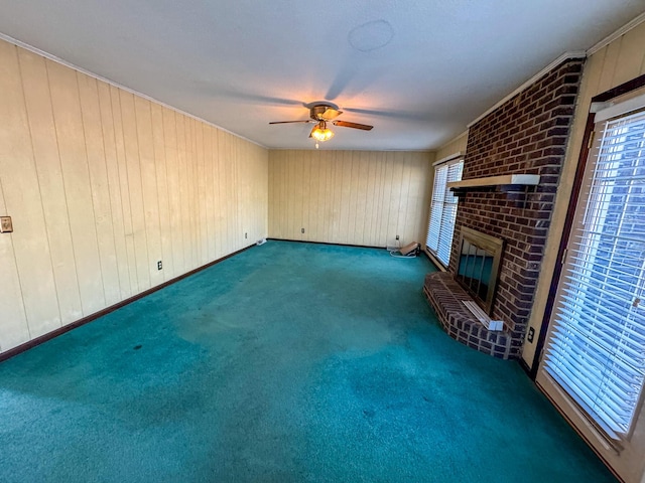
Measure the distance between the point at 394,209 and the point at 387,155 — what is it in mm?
1225

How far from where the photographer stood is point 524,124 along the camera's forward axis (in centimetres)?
221

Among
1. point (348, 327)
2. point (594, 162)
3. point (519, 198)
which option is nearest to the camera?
point (594, 162)

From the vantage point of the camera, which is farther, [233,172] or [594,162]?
[233,172]

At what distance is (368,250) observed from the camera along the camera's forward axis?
19.9 ft

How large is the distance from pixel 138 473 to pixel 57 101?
275 cm

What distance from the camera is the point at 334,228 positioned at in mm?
6379

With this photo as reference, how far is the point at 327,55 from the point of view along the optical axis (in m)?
1.86

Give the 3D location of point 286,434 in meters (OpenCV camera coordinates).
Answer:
(-0.20, 1.08, 1.47)

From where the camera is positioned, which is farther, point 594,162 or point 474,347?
point 474,347

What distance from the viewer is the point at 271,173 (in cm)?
640

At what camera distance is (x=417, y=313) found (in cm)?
298

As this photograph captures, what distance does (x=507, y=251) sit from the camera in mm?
2305

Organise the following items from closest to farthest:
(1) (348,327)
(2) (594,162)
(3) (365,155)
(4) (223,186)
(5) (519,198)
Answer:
(2) (594,162), (5) (519,198), (1) (348,327), (4) (223,186), (3) (365,155)

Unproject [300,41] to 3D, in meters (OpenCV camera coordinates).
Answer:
(-0.14, -1.30, 1.70)

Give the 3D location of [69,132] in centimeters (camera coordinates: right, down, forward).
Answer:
(-217, -94, 224)

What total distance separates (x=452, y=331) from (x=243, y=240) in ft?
14.1

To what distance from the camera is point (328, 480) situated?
1.24m

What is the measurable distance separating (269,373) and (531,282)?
2.14 m

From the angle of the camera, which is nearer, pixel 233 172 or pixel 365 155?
pixel 233 172

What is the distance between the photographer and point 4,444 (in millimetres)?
1343

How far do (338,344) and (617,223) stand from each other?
6.61ft

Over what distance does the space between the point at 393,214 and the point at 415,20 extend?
4767 mm
